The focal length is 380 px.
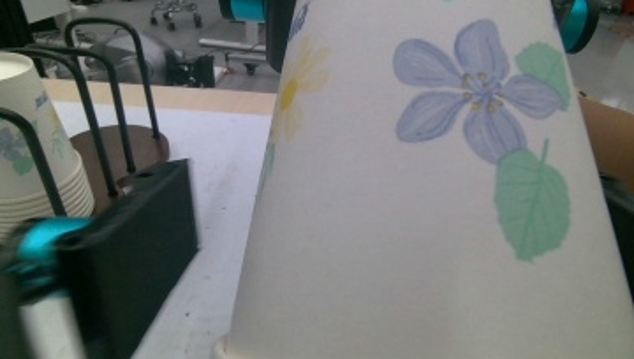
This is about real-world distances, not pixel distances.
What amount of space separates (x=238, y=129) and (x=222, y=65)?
2162 millimetres

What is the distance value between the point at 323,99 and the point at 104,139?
16.41 inches

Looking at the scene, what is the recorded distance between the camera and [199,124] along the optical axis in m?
0.482

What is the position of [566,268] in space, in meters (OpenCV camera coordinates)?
(0.034, 0.012, 0.051)

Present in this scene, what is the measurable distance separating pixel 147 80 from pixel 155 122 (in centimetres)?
4.6

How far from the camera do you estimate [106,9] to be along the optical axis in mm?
3070

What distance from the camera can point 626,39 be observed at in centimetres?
398.8

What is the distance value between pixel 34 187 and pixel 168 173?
9.23 inches

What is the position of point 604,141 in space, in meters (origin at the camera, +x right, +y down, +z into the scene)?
(0.253, -0.033, 0.323)

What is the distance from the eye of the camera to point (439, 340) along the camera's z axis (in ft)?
0.156

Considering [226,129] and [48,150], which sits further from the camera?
[226,129]

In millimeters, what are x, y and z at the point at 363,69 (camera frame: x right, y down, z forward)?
(7, -18, 61)

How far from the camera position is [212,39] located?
272.2 centimetres

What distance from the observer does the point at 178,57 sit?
182.7 cm

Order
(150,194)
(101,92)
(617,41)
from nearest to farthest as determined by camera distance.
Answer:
1. (150,194)
2. (101,92)
3. (617,41)

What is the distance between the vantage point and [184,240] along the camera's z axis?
9.4 cm

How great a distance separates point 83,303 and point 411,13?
0.072 meters

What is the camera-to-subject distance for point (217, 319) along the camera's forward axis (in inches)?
10.34

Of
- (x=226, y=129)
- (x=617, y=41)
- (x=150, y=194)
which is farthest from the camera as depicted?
(x=617, y=41)

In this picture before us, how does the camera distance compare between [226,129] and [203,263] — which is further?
[226,129]

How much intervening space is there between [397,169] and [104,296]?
5.2 centimetres

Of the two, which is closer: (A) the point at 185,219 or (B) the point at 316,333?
(B) the point at 316,333

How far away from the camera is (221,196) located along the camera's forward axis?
370 mm
